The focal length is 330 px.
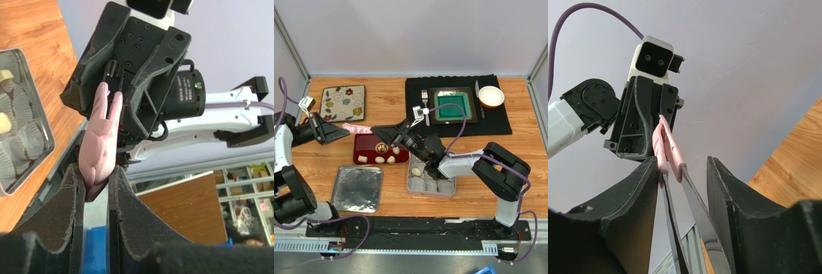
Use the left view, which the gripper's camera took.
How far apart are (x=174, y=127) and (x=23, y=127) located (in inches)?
9.43

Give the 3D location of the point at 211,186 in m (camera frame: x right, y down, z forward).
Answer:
(0.591, 0.397, 2.743)

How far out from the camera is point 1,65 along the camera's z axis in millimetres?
492

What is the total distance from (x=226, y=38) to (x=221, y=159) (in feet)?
1.186

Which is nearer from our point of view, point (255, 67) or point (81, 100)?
point (81, 100)

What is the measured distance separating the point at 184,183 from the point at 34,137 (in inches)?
89.74

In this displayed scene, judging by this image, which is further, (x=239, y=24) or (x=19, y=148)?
(x=239, y=24)

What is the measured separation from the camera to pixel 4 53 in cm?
49.2

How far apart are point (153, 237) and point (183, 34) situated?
9.50 inches

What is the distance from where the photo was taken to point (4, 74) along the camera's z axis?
49.6cm

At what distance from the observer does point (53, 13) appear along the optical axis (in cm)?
81.7

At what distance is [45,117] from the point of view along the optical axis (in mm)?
555

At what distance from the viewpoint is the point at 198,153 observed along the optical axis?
3.418ft

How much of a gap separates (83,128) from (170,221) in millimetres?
2103

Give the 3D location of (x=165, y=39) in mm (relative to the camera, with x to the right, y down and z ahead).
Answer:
(23, -82, 280)

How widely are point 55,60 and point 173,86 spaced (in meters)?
0.485

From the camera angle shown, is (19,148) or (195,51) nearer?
(19,148)

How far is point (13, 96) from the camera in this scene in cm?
50.5

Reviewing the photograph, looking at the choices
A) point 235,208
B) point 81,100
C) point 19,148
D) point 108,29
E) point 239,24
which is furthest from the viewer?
point 235,208

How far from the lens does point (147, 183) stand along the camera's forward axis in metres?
3.270

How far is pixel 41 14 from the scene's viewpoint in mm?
740

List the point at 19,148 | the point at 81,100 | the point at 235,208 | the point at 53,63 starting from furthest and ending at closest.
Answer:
the point at 235,208 → the point at 53,63 → the point at 19,148 → the point at 81,100

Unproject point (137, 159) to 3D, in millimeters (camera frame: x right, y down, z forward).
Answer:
(-2, 49, 707)
